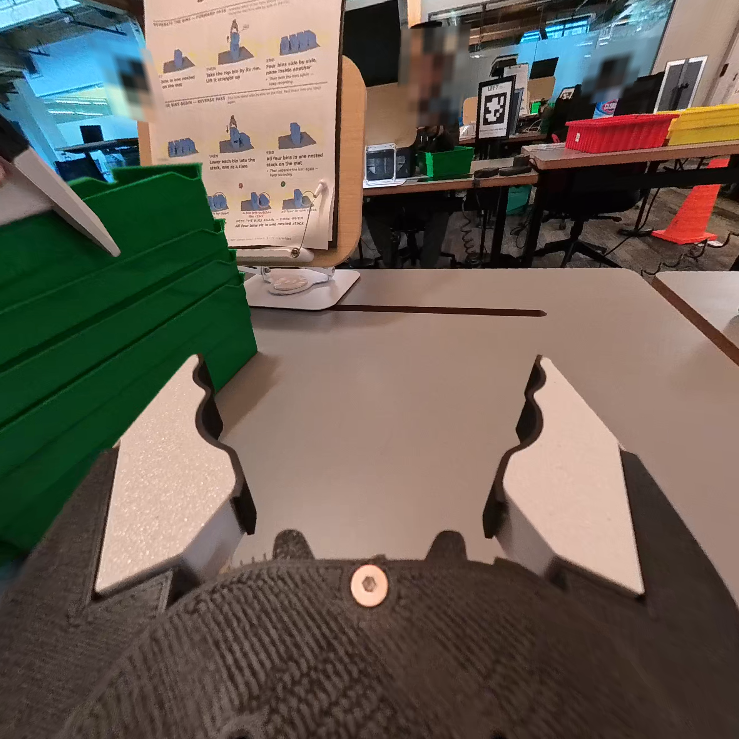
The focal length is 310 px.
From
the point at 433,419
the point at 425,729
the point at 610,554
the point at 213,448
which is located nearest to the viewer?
the point at 425,729

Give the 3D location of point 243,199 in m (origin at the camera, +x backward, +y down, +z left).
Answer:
(-0.417, -0.228, 0.170)

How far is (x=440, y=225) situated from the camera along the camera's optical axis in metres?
1.891

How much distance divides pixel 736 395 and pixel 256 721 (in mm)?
414

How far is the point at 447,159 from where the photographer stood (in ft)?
4.818

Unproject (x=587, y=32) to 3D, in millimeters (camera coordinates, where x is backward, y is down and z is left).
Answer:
(-4572, -4969, -3215)

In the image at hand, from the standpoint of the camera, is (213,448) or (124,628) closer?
(124,628)

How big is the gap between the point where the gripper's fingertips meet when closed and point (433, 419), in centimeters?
15.9

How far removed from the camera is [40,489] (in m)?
0.201

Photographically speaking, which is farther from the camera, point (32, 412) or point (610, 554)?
point (32, 412)

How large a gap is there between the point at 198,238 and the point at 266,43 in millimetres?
289

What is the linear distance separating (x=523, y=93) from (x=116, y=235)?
444.0 centimetres

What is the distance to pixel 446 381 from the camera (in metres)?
0.329

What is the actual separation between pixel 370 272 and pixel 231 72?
1.093 feet

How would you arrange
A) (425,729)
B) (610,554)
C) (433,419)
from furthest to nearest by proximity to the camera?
(433,419) → (610,554) → (425,729)

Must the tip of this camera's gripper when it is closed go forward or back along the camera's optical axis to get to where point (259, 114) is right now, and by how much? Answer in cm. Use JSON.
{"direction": "forward", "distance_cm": 23.9}

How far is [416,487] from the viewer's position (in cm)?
23.5

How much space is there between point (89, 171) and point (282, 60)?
4658 millimetres

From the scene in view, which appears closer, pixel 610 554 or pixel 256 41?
pixel 610 554

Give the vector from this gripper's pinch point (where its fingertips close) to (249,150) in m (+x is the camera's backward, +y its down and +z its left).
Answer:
(-0.252, -0.271, 0.157)

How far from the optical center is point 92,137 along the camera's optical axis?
427.3cm

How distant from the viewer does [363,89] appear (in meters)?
0.359

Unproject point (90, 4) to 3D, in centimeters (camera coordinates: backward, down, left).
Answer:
(-431.8, -508.4, 388.4)

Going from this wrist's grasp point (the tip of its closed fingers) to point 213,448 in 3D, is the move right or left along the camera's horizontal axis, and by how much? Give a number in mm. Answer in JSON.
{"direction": "left", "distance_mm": 39}

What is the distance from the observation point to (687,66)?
2129 mm

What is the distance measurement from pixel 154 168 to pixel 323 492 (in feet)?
1.091

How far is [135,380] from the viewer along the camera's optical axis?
9.85 inches
